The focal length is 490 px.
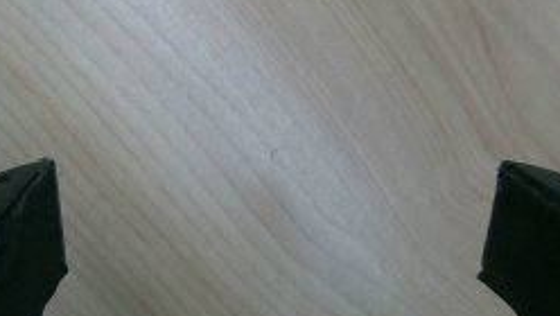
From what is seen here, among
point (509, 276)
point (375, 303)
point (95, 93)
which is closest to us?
point (509, 276)

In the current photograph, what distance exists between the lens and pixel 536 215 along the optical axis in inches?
3.31

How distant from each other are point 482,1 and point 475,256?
3.95 inches

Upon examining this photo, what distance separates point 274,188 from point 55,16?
0.324 ft

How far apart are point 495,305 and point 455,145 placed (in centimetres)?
6.4

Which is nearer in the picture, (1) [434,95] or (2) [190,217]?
(2) [190,217]

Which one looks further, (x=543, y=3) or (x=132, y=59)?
(x=543, y=3)

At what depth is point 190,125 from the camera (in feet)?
0.570

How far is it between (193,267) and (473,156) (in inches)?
4.54

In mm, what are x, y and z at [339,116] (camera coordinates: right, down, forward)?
(22, -16, 187)

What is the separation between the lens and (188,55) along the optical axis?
6.86 inches

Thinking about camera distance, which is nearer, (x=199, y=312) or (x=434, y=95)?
(x=199, y=312)

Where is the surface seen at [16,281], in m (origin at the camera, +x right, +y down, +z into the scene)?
(-0.041, 0.019, 0.073)

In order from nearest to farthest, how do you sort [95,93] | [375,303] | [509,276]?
[509,276]
[95,93]
[375,303]

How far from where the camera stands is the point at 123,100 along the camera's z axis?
16.9 centimetres

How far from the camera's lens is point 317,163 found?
18.4 cm

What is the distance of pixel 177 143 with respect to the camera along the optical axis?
173mm

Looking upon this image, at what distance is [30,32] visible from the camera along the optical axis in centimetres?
16.2

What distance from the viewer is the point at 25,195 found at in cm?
7.6

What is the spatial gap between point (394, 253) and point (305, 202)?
39 millimetres

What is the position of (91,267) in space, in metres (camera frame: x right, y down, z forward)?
(-0.065, 0.038, 0.164)

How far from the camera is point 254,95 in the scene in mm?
179

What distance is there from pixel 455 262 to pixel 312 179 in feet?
0.212
